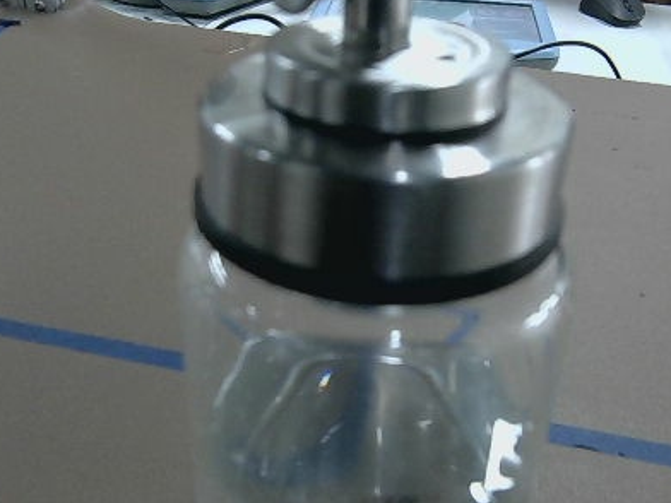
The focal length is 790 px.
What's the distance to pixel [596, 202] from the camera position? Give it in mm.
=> 436
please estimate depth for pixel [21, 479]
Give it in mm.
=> 258
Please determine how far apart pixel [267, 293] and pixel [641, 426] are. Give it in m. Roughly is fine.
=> 0.19
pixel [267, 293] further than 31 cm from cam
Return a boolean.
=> false
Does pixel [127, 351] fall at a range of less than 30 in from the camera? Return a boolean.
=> true
